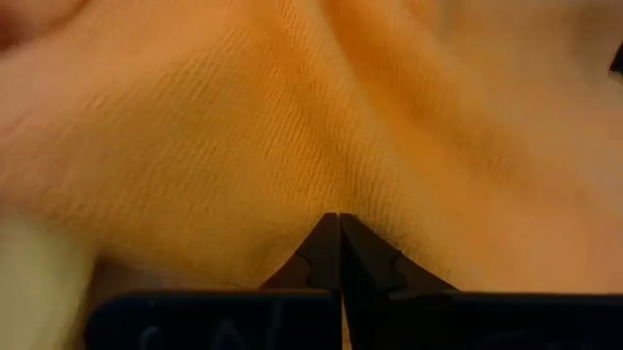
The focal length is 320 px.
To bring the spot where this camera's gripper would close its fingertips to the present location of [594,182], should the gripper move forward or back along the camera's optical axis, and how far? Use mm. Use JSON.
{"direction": "forward", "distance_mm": 23}

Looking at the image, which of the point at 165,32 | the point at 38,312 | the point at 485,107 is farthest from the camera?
the point at 485,107

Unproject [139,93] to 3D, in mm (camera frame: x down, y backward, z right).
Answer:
(-25, -94, -52)

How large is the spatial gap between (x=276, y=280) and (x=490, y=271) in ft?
0.296

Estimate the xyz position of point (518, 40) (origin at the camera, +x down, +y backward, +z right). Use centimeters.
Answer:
(-6.6, -15.0, 9.8)

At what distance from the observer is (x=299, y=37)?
0.390 ft

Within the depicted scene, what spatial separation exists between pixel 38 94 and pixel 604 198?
0.683 ft

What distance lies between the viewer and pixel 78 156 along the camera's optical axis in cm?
8.8

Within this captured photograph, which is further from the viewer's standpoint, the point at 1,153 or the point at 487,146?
the point at 487,146

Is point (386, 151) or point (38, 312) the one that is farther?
point (386, 151)

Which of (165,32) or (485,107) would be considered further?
(485,107)

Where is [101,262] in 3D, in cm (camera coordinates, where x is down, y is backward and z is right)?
(2.5, -9.2, -6.2)

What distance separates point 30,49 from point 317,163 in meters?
0.097

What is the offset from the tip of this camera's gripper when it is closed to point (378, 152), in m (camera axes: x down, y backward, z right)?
(-0.028, -0.001, 0.012)

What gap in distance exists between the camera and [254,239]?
0.101 meters

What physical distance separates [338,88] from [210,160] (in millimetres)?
52

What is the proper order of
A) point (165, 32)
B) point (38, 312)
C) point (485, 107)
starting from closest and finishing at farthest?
point (38, 312), point (165, 32), point (485, 107)

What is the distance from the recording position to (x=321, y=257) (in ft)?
0.239

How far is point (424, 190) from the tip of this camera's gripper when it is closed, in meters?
0.035

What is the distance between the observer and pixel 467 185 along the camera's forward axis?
125 millimetres

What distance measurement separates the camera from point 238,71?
0.359 feet

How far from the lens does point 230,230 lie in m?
0.100

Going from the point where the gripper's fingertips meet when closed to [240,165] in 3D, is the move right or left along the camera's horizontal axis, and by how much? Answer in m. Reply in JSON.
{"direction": "left", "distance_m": 0.035}

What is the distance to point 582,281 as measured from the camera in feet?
0.395

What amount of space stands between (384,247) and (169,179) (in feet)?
0.220

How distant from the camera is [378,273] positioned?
0.066 meters

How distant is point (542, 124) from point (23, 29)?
19.8cm
